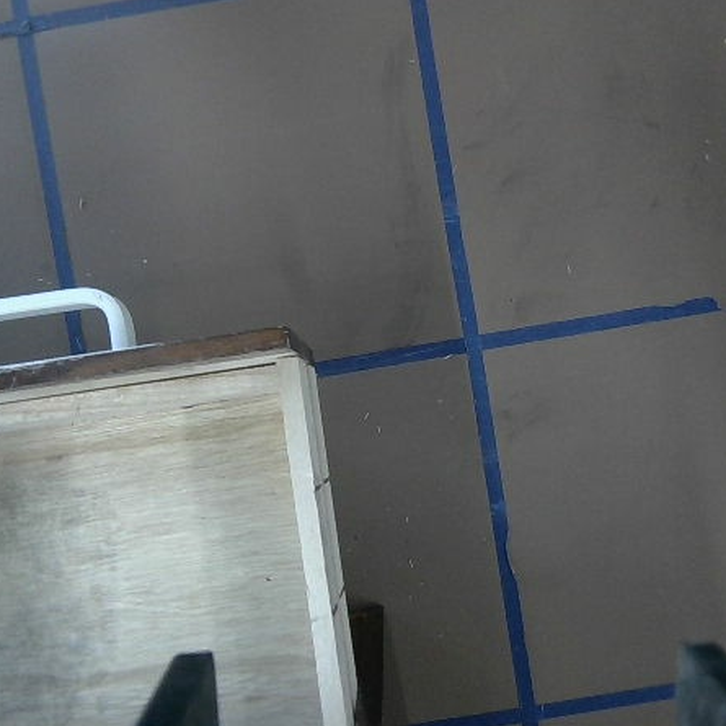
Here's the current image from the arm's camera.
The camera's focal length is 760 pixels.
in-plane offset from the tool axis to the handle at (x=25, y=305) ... left 6.7 inches / up 3.0 inches
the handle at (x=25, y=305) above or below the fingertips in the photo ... above
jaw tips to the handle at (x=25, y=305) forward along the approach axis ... 6.9 inches
